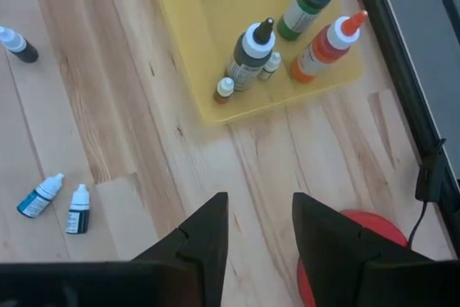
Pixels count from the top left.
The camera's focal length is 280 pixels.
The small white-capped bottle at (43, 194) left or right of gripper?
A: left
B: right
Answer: A: left
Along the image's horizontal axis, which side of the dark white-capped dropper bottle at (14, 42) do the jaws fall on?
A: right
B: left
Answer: A: right
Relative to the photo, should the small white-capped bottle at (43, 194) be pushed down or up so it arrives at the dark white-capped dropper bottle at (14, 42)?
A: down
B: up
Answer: B: up
